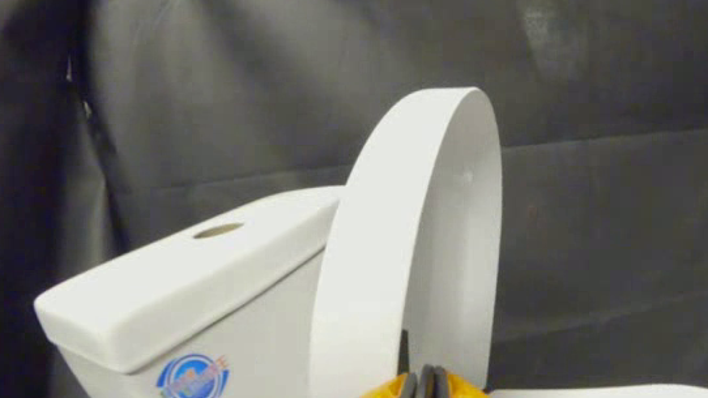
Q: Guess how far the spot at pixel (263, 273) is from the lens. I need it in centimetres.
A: I'd say 29.1 centimetres.
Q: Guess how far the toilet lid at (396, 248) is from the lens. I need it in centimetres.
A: I'd say 13.2 centimetres.
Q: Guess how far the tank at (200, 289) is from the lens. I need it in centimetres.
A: I'd say 24.1 centimetres.
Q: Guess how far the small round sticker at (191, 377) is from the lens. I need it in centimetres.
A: I'd say 22.0 centimetres.
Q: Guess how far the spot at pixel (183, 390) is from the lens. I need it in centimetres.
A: I'd say 21.2 centimetres.
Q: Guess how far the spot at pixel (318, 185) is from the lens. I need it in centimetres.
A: I'd say 63.5 centimetres.
